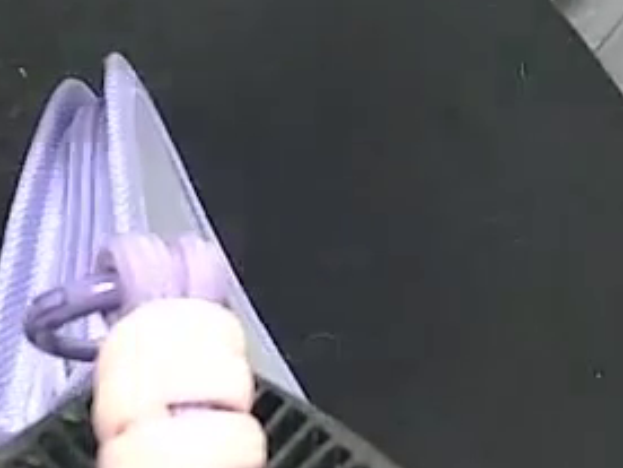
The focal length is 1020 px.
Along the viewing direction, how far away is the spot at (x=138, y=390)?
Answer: Approx. 10.8 cm
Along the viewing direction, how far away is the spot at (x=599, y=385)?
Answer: Approx. 40.3 cm
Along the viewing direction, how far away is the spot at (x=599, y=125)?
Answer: Approx. 45.0 cm
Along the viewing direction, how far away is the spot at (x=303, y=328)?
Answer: Approx. 35.8 cm
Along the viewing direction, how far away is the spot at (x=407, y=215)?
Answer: Approx. 39.3 cm
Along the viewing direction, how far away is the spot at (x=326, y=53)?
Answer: Approx. 40.3 cm
